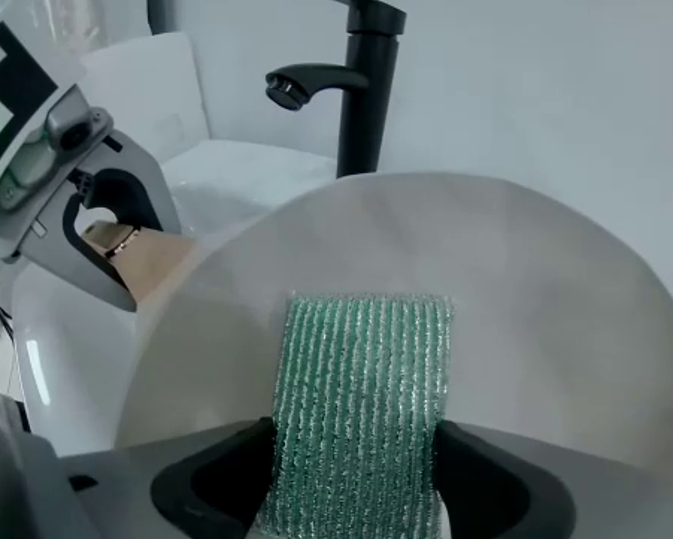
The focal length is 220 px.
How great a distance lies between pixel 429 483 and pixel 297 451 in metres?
0.055

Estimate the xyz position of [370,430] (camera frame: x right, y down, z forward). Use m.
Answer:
(0.013, 0.062, 0.072)

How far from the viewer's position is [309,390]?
8.4 cm

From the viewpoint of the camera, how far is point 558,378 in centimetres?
11.4

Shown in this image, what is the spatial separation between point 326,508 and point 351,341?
7.0 cm

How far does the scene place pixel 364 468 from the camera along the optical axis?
65 mm

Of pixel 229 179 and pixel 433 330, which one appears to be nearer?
pixel 433 330

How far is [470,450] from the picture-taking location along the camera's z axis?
0.048 meters

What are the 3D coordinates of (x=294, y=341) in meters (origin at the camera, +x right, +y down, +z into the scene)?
(-0.019, 0.031, 0.095)

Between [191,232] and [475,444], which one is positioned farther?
[191,232]

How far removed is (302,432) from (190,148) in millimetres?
481

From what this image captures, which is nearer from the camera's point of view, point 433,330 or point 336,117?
point 433,330

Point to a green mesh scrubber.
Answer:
(364, 408)

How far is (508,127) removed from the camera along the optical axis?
18.8cm

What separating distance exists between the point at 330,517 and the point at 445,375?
0.248 feet

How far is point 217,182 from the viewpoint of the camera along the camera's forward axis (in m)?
0.284

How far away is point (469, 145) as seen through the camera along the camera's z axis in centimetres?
22.0

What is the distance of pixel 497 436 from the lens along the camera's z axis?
0.051 m
